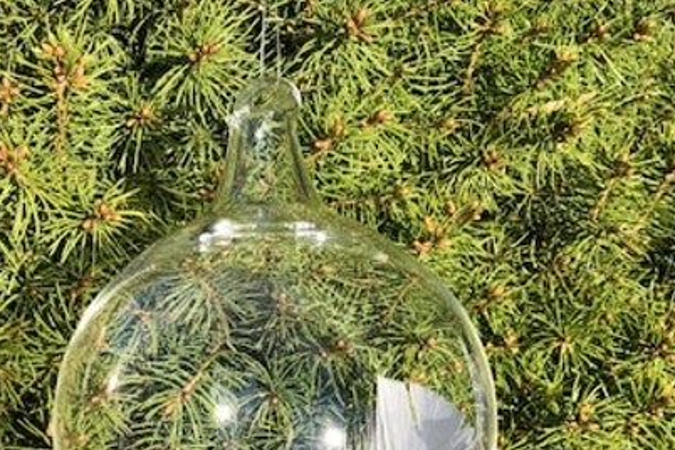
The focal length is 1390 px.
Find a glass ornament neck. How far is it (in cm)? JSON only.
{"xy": [266, 153], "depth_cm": 26.5}
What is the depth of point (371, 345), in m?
0.251
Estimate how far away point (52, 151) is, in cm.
33.9
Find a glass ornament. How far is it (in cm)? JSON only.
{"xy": [274, 410], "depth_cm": 24.4}
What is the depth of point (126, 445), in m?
0.247
